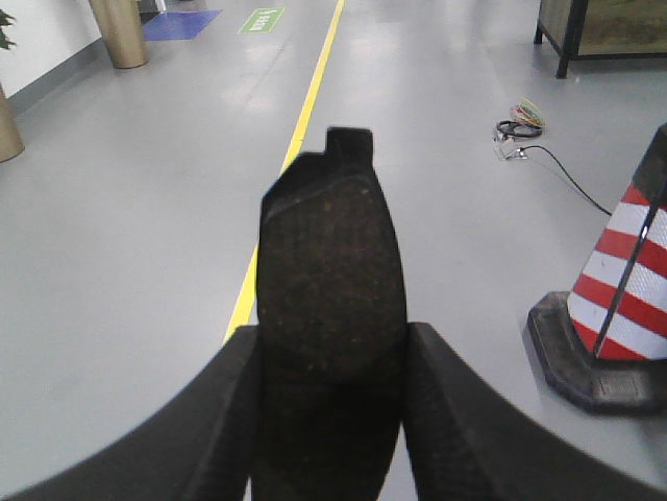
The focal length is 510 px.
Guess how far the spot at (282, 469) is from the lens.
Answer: 13.0cm.
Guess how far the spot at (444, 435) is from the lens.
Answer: 8.8cm.
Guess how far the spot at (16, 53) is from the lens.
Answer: 300.4cm.
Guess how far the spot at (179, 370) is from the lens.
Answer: 141.7cm.
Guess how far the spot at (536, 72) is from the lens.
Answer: 301.2cm.
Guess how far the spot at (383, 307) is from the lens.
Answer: 11.9cm.
